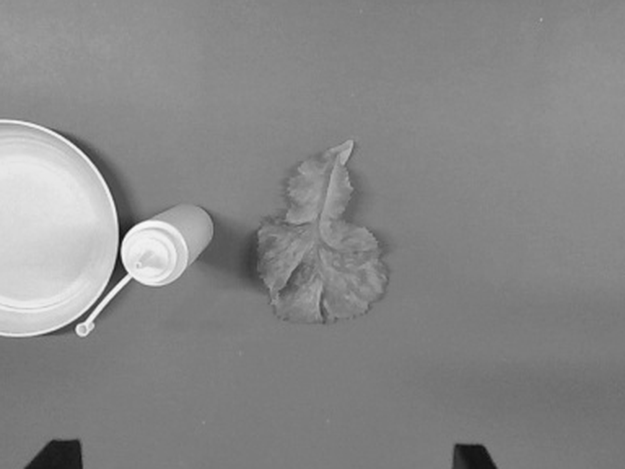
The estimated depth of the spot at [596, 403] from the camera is 604 millimeters.
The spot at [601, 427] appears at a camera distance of 608 millimeters.
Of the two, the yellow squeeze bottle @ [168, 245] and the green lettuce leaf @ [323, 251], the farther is the green lettuce leaf.
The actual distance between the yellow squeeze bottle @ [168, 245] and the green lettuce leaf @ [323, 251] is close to 175 millimeters.
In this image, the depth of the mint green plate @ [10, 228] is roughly 587 millimeters.
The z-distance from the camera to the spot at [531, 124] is 566 millimeters.
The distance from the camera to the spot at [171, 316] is 603 millimeters.
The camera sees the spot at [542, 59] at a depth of 557 millimeters.
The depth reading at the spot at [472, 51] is 558 millimeters.
